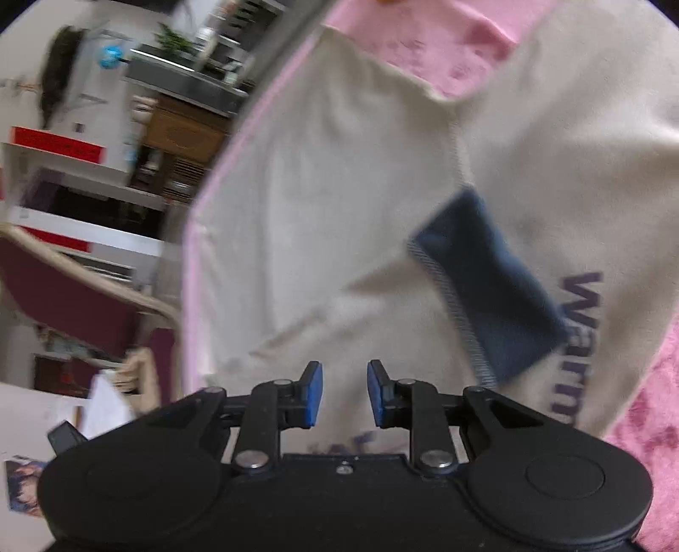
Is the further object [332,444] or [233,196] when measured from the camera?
[233,196]

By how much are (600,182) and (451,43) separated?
0.172 m

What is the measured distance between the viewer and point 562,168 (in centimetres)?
12.4

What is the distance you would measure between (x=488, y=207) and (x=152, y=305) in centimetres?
61.7

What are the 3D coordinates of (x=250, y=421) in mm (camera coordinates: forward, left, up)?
(71, 24, -31)

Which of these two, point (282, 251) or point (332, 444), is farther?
point (282, 251)

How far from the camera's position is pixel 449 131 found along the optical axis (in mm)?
180

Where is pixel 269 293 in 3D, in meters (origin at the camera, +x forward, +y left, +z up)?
(0.303, 0.075, 0.001)

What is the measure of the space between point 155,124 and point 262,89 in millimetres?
791

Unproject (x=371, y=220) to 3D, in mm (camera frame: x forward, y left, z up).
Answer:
(220, -18, 53)

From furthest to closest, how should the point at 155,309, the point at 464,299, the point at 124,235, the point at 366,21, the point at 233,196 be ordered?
the point at 124,235 > the point at 155,309 > the point at 233,196 > the point at 366,21 > the point at 464,299

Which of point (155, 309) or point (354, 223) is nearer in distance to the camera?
point (354, 223)

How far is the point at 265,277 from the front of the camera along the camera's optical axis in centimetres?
31.5

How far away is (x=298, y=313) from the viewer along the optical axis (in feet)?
0.856

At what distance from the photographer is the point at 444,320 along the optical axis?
162 millimetres

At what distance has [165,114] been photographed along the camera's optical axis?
165.3 centimetres

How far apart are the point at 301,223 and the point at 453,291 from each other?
0.173 meters

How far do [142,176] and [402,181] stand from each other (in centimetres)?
262.7

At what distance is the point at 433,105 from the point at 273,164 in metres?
0.237

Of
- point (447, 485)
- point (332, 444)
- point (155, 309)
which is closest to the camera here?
point (447, 485)

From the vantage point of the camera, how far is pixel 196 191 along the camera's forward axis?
2320 mm

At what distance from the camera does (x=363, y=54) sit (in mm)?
275

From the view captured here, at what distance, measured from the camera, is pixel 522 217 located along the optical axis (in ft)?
0.459
